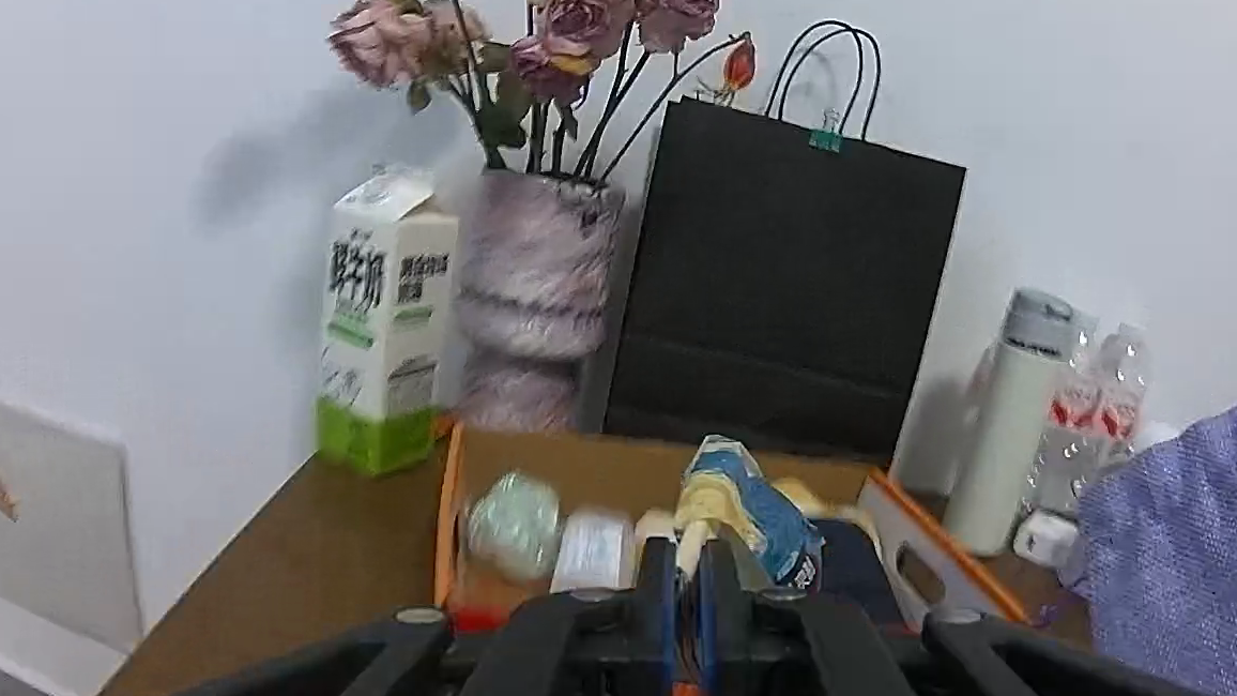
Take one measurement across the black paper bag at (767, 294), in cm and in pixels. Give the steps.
Physical size ≈ 25.3 cm
Opposite edges: (632, 262), (928, 333)
Size in pixels = √((928 − 632)² + (333 − 262)²) = 304 px
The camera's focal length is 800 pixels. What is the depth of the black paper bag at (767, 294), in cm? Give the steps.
Distance from the camera = focal length × physical size ÷ size in pixels = 800 × 25.3 ÷ 304 = 66.6 cm
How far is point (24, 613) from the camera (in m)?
0.845
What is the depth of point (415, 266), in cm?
55.2
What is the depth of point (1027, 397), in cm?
63.8
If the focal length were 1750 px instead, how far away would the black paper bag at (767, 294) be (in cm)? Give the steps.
Distance from the camera = focal length × physical size ÷ size in pixels = 1750 × 25.3 ÷ 304 = 145.6 cm
